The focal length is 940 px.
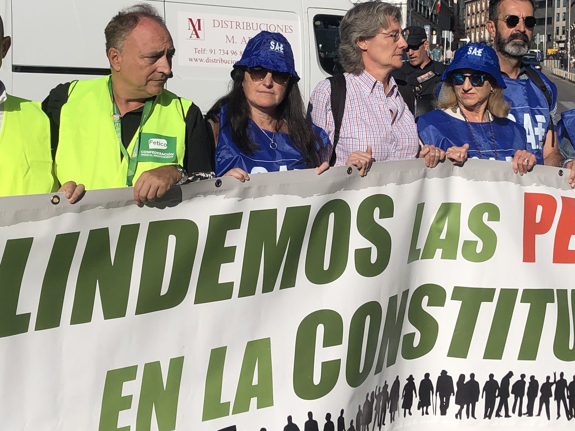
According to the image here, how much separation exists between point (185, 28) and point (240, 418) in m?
8.47

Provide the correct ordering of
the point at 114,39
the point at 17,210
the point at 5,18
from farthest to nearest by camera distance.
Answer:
the point at 5,18, the point at 114,39, the point at 17,210

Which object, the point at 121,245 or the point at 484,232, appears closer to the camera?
the point at 121,245

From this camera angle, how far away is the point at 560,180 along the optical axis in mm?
3907

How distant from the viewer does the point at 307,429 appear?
3.38m

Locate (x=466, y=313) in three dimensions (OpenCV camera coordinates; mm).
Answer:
(714, 388, 3756)

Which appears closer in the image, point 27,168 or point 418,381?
point 27,168

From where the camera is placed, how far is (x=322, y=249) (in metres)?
3.43

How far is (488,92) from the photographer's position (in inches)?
157

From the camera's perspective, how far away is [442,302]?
374 centimetres

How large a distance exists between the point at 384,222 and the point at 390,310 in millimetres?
334

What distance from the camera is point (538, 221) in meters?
3.86

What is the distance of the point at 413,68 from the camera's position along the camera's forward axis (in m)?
8.45

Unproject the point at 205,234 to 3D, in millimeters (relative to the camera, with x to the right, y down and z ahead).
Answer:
(-270, 59, 3158)

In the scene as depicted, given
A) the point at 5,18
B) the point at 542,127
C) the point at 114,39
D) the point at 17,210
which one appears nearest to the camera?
the point at 17,210

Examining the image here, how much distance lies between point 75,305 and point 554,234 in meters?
2.02

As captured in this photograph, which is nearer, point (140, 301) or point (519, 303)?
point (140, 301)

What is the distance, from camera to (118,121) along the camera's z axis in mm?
3343

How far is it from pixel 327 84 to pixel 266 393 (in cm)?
141

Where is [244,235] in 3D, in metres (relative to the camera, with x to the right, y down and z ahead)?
(-0.15, 0.06, 3.25)

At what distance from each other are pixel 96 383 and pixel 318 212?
0.98 meters

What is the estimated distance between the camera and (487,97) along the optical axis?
158 inches

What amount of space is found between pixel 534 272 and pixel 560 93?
3879 centimetres
